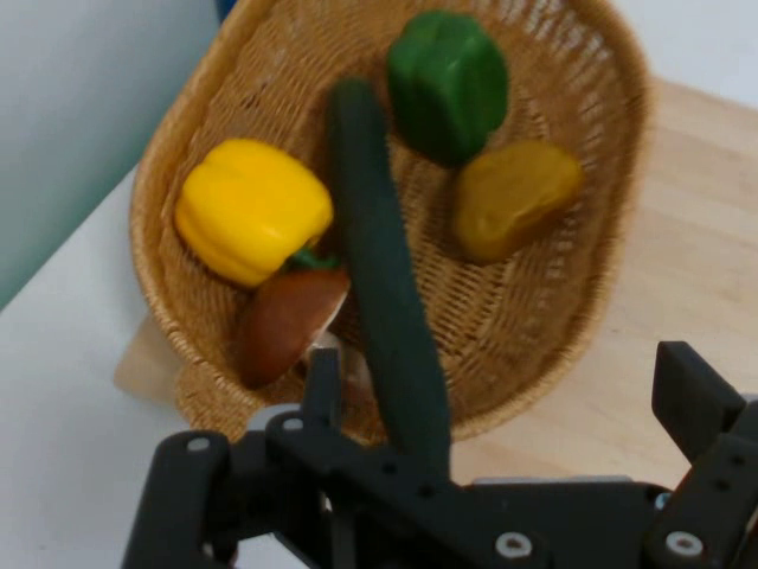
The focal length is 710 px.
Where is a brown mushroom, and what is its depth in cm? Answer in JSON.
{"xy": [286, 320], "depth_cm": 36.6}
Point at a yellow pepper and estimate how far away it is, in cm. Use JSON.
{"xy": [248, 208], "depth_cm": 38.1}
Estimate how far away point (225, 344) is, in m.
0.414
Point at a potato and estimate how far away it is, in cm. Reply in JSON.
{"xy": [514, 195], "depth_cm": 42.3}
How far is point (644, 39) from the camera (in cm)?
58.2
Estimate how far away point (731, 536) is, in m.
0.095
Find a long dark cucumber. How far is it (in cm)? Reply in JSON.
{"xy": [386, 286], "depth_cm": 37.4}
